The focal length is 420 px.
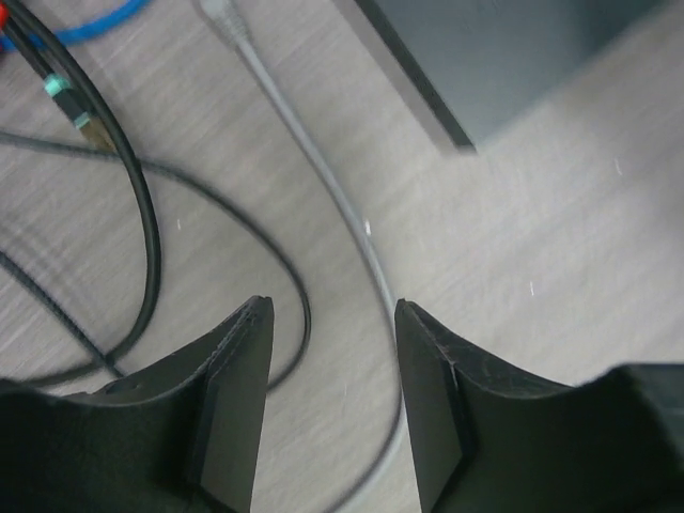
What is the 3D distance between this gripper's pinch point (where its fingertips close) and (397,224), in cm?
8.3

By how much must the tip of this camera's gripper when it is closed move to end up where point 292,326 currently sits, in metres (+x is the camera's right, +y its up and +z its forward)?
(-0.024, -0.018, 0.077)

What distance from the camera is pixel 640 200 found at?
0.219 metres

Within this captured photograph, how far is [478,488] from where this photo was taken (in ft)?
0.226

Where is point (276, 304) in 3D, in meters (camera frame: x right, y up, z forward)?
(-0.035, -0.024, 0.223)

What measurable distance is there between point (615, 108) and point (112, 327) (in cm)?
28.4

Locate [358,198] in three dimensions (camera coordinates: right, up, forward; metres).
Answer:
(0.008, 0.031, 0.214)

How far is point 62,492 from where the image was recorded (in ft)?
0.137

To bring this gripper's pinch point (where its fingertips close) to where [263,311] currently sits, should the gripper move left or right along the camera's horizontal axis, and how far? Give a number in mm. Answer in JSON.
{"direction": "left", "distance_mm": 21}

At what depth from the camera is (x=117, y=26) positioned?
0.195 m

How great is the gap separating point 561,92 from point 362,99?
99 mm

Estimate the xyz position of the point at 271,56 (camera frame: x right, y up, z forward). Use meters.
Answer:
(-0.034, 0.097, 0.200)

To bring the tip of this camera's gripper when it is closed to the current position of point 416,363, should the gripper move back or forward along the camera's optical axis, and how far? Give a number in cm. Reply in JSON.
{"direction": "back", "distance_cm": 4.1}

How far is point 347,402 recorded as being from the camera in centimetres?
23.6

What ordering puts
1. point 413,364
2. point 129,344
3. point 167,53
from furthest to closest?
point 129,344 > point 167,53 > point 413,364

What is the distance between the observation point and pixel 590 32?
0.179 m

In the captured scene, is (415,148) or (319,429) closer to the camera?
(415,148)

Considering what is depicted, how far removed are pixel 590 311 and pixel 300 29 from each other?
0.211m

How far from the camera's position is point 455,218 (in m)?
0.217

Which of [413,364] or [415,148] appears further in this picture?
[415,148]

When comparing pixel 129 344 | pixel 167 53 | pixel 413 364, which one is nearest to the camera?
pixel 413 364

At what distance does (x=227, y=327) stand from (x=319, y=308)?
115 millimetres

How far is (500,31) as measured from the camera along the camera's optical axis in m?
0.177

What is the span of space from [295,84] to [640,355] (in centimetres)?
24.0

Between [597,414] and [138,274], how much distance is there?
22.2 cm

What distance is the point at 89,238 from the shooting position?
0.213 metres

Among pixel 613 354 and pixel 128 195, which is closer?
pixel 128 195
